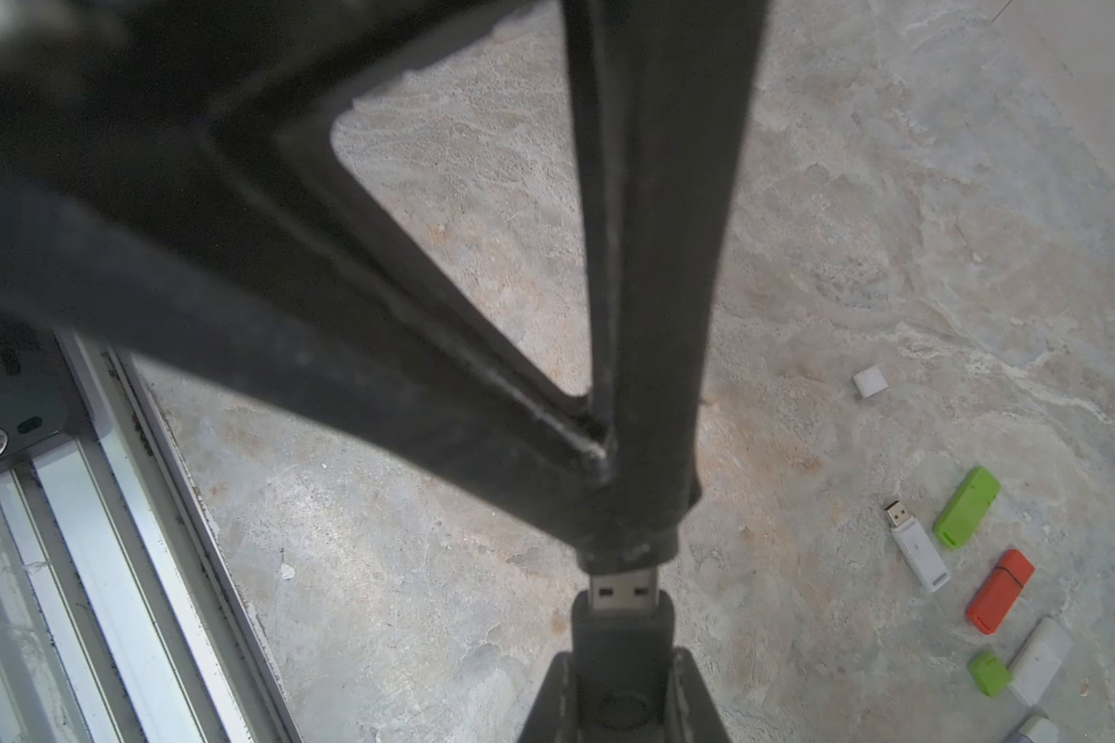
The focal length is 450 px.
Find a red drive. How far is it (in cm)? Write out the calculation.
Position in the image: (1011, 574)
Opposite edges: (976, 627), (1022, 555)
Span in pixels = sqrt((1022 - 976)**2 + (627 - 555)**2) = 85 px
Physical span ~ 5.6 cm
Distance from the camera = focal length * physical span / span in pixels = 450 * 5.6 / 85 = 29.6 cm
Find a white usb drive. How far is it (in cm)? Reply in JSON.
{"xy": [909, 531], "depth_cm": 29.1}
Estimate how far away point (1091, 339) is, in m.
0.352
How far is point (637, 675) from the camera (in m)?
0.085
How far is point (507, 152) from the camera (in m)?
0.324
